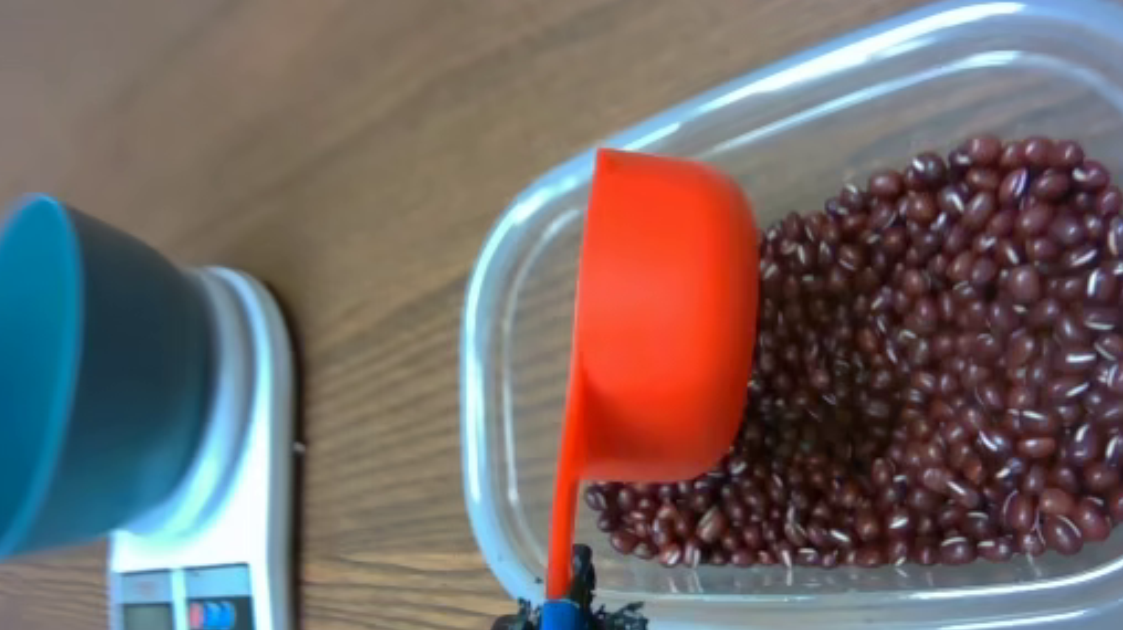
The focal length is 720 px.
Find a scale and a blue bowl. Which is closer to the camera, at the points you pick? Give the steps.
Scale: at (202, 553), depth: about 35.3 cm
Blue bowl: at (80, 385), depth: about 27.5 cm
Compare the depths: 27.5 < 35.3
Answer: blue bowl
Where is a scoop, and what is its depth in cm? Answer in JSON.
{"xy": [668, 281], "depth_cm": 10.9}
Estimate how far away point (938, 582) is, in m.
0.153
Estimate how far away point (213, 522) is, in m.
0.349
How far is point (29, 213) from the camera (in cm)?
33.8
